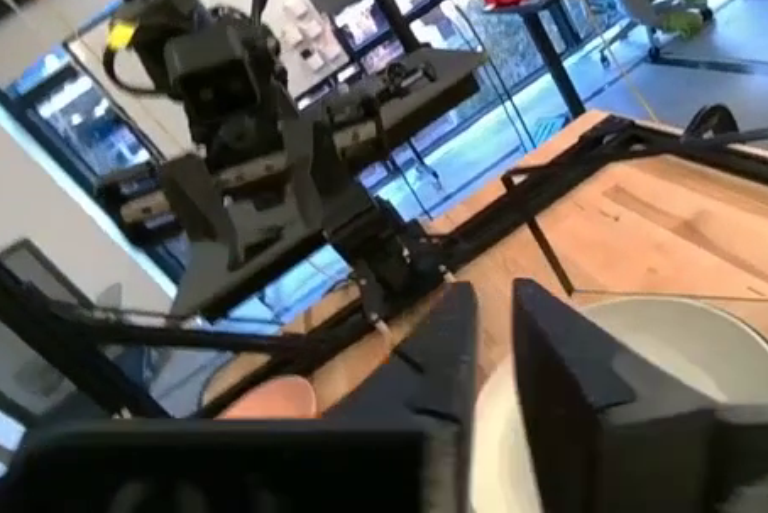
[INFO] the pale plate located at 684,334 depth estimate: 14.1 in
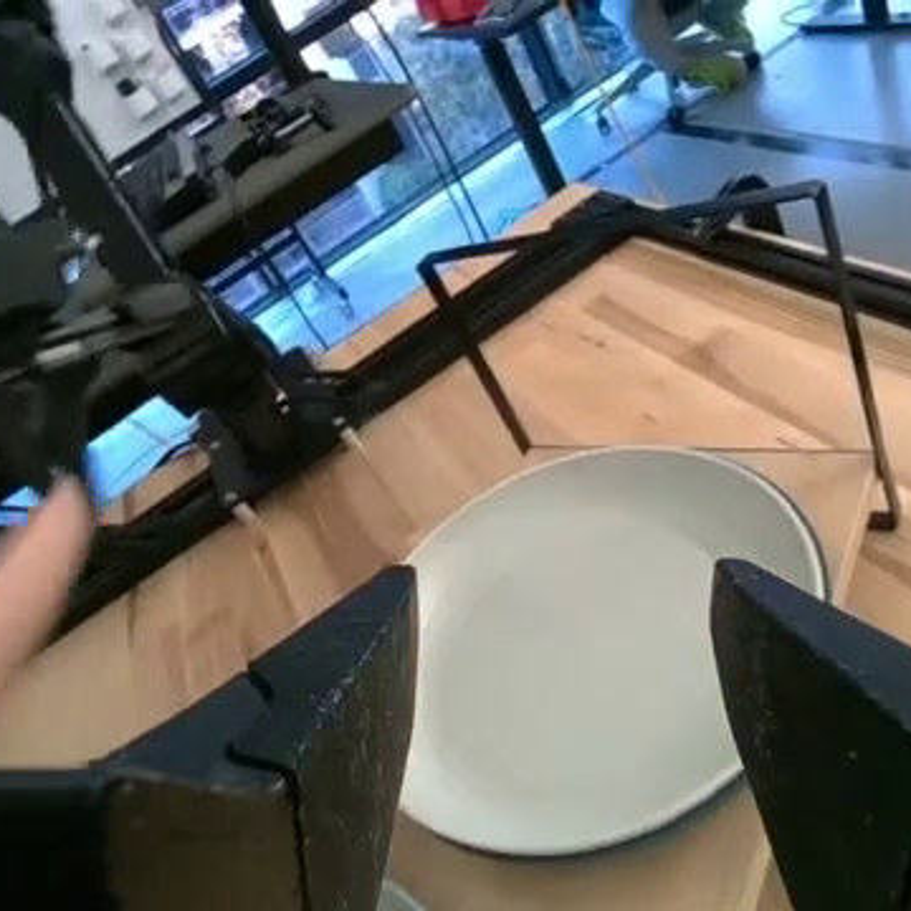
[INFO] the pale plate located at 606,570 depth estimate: 13.4 in
